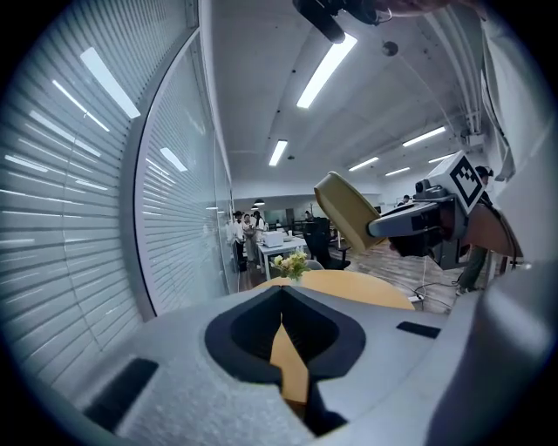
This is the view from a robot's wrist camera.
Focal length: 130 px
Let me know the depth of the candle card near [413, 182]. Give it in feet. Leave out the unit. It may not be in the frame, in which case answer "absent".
absent
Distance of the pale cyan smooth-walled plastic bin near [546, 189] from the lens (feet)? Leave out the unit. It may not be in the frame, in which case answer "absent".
absent
